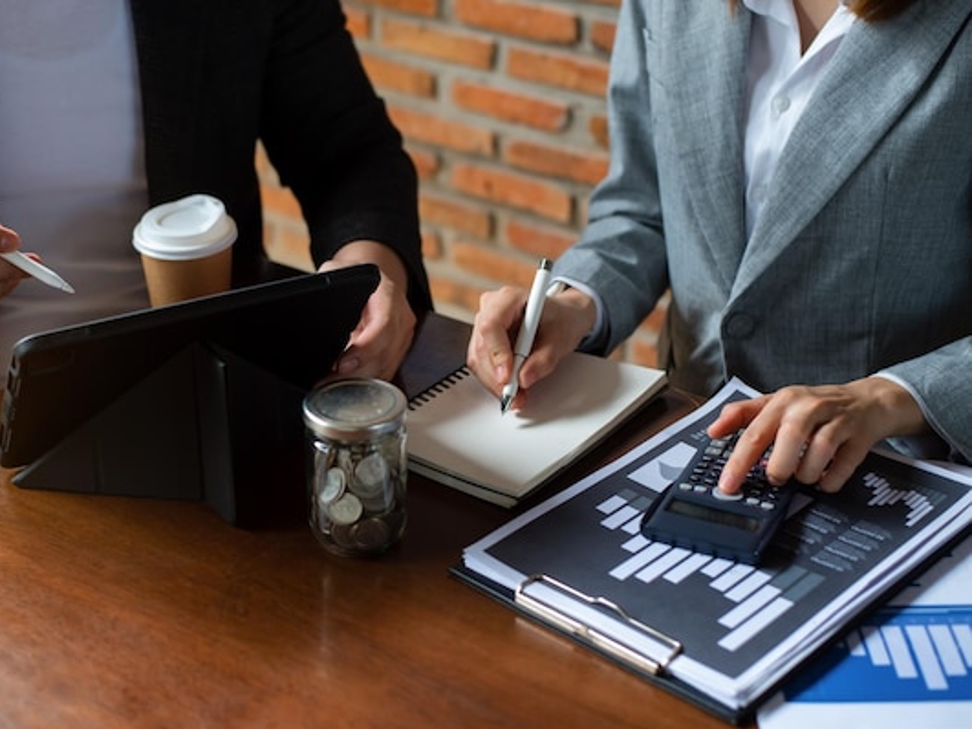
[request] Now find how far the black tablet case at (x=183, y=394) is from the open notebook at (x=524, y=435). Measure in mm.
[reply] 226 mm
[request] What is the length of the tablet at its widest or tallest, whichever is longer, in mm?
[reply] 232 mm
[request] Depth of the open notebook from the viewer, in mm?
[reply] 1221 mm
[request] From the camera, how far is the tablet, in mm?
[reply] 1112 mm
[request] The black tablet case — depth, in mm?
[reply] 1147 mm
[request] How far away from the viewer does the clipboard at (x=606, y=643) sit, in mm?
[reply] 1044 mm
